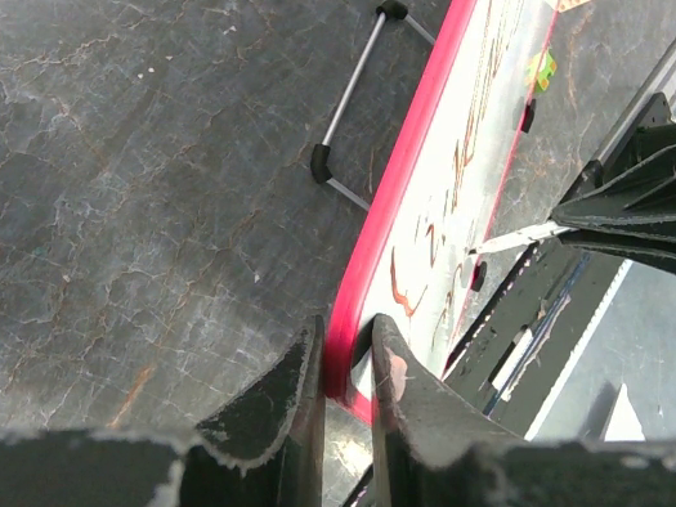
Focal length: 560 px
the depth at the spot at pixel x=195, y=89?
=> 32.5 centimeters
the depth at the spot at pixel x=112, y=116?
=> 29.7 centimeters
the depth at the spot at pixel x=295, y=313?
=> 36.1 centimeters
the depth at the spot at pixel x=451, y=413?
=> 8.3 centimeters
